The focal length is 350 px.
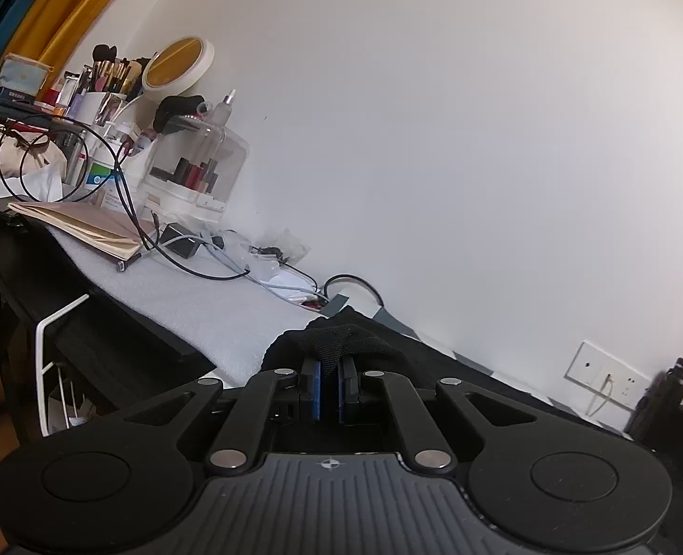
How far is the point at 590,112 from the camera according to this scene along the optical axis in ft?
2.00

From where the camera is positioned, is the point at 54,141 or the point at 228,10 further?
the point at 228,10

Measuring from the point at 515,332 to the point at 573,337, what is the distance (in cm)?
15.7

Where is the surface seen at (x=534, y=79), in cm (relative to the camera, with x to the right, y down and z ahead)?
(46.1, -46.1, 63.0)

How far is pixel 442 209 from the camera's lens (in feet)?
2.31

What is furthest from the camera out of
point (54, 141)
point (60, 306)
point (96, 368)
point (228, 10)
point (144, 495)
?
point (228, 10)

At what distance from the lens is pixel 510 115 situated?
654 mm

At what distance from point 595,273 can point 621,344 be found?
20.8cm

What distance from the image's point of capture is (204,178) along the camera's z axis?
0.66 m

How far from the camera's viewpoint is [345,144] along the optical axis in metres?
0.73

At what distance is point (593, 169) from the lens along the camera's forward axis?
627mm

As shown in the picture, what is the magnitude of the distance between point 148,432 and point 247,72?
910mm

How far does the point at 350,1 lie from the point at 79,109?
2.441 ft

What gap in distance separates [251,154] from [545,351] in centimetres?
82.6

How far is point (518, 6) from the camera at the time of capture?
607mm

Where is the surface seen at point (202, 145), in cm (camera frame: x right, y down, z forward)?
(-28.2, -26.9, 63.3)

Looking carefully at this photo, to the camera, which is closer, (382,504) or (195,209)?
(382,504)

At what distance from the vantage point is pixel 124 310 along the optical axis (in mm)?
267

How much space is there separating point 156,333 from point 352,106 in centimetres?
65.5

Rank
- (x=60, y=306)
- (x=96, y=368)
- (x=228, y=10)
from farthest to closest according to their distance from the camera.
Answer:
(x=228, y=10) → (x=60, y=306) → (x=96, y=368)

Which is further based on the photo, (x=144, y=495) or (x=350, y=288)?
(x=350, y=288)

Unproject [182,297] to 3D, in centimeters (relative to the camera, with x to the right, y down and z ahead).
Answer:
(-17.0, 2.3, 34.7)

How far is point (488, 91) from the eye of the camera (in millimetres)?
657
